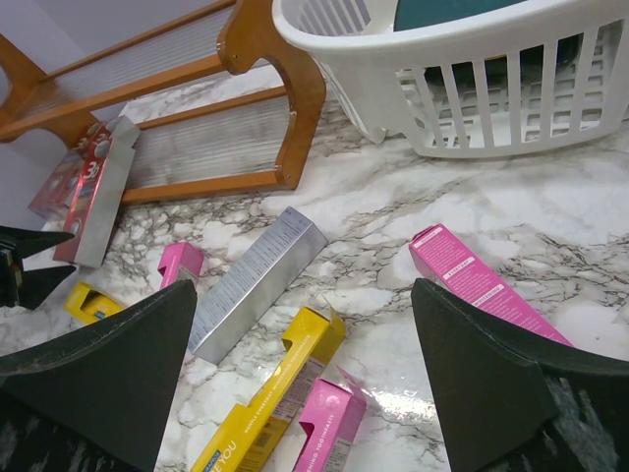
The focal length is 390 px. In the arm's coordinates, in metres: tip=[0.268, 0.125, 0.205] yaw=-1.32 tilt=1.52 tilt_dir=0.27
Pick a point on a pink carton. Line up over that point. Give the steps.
Pink carton: pixel (332, 413)
Spot straight below the gripper: (417, 403)
Gap right in the picture ≈ -0.054 m
Gap up in the picture ≈ -0.008 m
Picture right, in the arm's axes = (cos(yaw), sin(yaw)) = (cos(-1.32), sin(-1.32)) = (0.248, -0.969)
Picture up, in the arm's axes = (-sin(yaw), cos(yaw)) = (0.969, 0.248)
Move = gap right × picture right + gap up × picture up = -0.054 × (0.248, -0.969) + (-0.008) × (0.969, 0.248) = (-0.021, 0.050) m
Target = tip + move = (0.268, 0.125) + (-0.021, 0.050) = (0.247, 0.175) m
Length of the move = √((-0.021)² + 0.050²) = 0.054 m
Lined up to begin with (within 0.02 m)? 0.054 ≥ 0.02, so no
